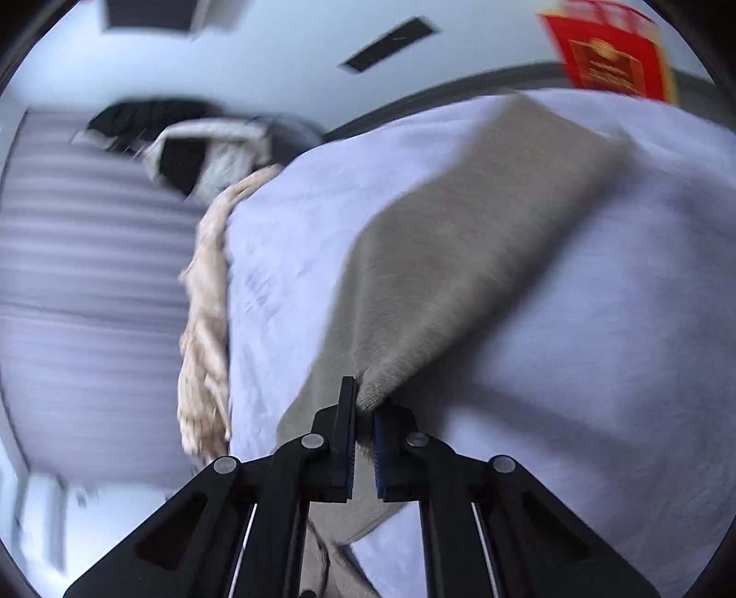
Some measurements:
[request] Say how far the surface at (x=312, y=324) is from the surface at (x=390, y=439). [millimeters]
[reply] Somewhere around 227 mm.
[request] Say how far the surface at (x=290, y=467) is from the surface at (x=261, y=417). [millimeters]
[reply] Somewhere around 412 mm.
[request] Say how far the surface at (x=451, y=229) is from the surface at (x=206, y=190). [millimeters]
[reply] Somewhere around 1690 mm.
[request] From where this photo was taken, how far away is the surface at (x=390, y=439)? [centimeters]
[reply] It's 8.2 cm away.
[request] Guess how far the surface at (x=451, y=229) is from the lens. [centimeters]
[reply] I'd say 14.8 cm.
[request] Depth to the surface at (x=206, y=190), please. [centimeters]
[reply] Roughly 135.9 cm.
